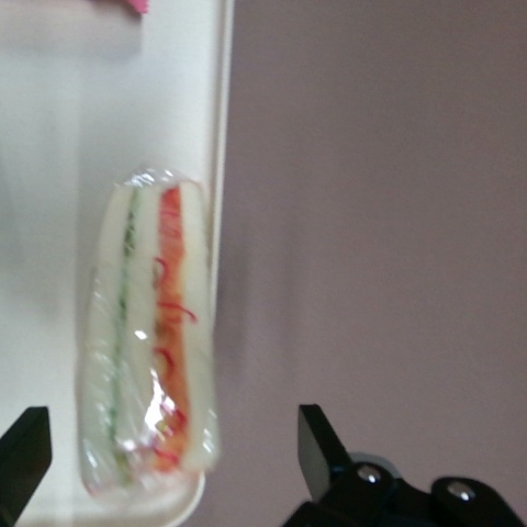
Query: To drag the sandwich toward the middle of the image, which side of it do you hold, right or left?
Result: Right
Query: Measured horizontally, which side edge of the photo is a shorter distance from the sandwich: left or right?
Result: Left
